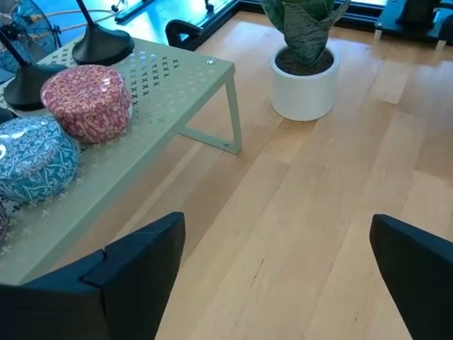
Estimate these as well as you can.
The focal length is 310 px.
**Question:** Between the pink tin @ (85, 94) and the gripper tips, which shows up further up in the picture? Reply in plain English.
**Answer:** The pink tin @ (85, 94) is further up in the picture.

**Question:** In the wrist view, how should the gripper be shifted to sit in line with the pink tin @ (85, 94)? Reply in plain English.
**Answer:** The sideways and vertical offset from the gripper's axis to the pink tin @ (85, 94) is 0.135 meters left and 0.032 meters up.

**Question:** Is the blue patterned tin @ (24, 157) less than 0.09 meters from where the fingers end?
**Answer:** no

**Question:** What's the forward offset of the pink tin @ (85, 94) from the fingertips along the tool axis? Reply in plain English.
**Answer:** The remaining forward travel before the fingers are even with the pink tin @ (85, 94) is 0.141 meters.

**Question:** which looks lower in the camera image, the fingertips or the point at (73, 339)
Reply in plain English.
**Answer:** The point at (73, 339) is lower in the camera image.

